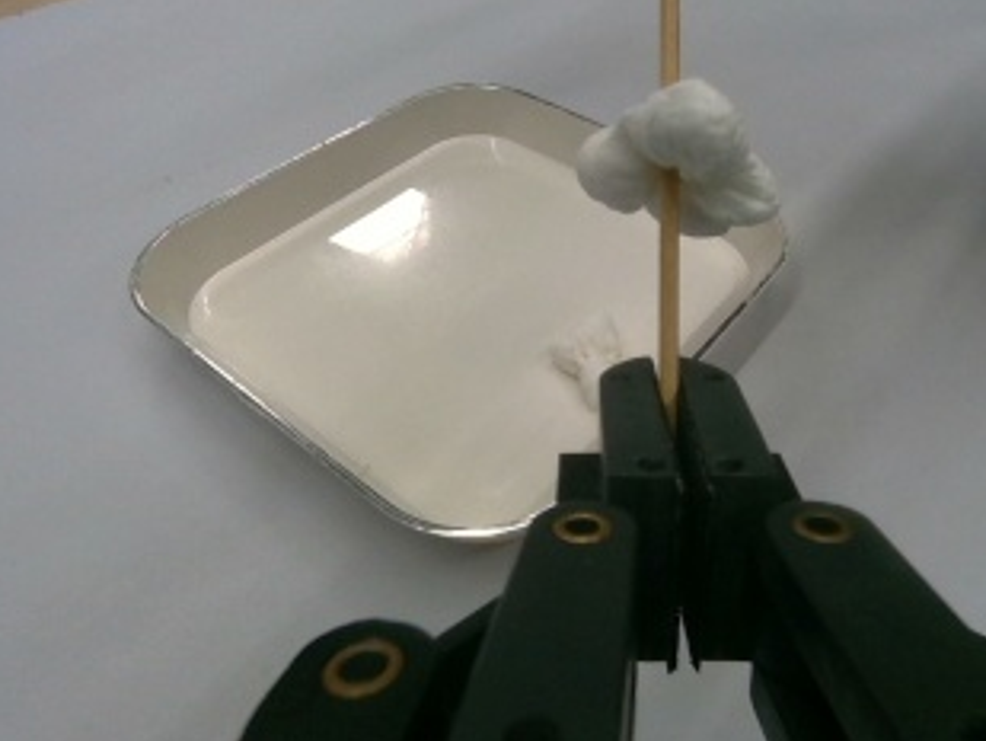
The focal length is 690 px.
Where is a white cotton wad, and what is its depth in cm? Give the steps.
Pixel: (588, 352)
Edge pixels: (574, 377), (618, 340)
Size in pixels = sqrt((618 - 574)^2 + (377 - 340)^2) = 57 px
Real size ≈ 1.6 cm
Distance = focal length * real size / size in pixels = 690 * 1.6 / 57 = 19.4 cm
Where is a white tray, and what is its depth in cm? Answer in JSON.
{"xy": [378, 285], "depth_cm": 21.1}
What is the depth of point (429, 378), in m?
0.188
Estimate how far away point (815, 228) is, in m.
0.239
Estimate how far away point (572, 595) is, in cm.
6.2
